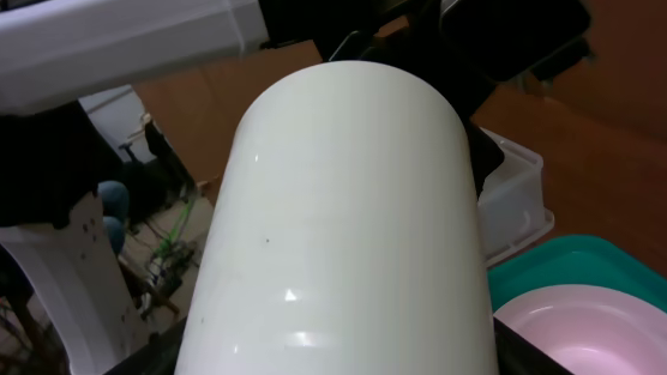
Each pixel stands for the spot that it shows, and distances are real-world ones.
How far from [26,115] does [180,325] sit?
0.254 metres

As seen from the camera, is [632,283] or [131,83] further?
[632,283]

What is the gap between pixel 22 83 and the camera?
24.0 centimetres

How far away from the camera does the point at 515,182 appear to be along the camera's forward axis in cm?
46.2

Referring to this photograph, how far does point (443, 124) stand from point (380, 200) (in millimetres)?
32

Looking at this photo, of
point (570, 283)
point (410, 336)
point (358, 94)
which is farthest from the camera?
point (570, 283)

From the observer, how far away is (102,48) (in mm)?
232

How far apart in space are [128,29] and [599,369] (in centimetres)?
46.0

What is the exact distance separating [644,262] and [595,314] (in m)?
0.096

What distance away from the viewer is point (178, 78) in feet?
2.685

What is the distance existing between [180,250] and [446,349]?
122.27 inches

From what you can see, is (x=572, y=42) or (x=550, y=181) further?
(x=550, y=181)

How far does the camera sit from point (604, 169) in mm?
566

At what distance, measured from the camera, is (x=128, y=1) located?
0.218 metres

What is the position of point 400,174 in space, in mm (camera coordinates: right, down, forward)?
(13, -3, 76)

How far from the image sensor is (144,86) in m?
0.823

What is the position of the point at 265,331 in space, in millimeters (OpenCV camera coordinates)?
(-11, 23, 61)

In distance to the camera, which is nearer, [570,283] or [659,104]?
[570,283]

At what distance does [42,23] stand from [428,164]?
0.252 meters

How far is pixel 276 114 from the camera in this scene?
3.56 inches

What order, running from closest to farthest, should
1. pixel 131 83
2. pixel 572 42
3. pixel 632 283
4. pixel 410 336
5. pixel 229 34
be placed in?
pixel 410 336
pixel 572 42
pixel 229 34
pixel 131 83
pixel 632 283

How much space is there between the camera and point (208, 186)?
3.089 feet

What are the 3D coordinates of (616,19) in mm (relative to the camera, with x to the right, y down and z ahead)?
(403, -240, 548)
